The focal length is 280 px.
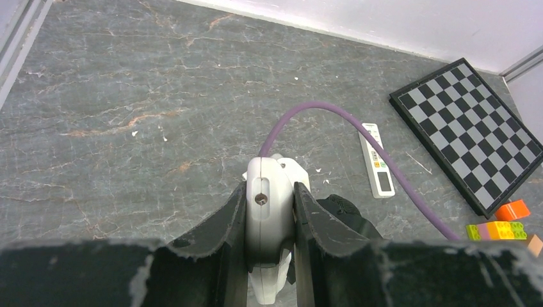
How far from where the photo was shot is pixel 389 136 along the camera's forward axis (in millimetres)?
578

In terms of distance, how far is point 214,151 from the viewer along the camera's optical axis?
0.463m

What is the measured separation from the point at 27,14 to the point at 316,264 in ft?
2.181

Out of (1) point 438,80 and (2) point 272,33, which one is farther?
(1) point 438,80

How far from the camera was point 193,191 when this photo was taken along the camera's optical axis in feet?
1.402

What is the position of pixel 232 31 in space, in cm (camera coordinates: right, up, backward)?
(-9.2, 25.9, -57.9)

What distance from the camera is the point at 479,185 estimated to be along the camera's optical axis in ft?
1.841

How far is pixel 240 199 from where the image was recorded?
0.115 metres

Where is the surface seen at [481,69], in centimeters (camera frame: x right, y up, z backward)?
(58.6, 24.2, -77.9)

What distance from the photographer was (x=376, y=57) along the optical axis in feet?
2.196

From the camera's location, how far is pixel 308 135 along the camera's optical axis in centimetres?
52.5

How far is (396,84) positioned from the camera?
0.650 m

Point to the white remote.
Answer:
(376, 157)

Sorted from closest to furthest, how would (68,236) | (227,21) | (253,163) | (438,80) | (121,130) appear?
(253,163) → (68,236) → (121,130) → (227,21) → (438,80)

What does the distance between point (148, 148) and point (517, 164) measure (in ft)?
2.537

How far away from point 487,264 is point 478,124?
2.487ft

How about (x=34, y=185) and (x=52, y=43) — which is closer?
(x=34, y=185)

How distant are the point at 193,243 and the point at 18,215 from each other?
42.5cm
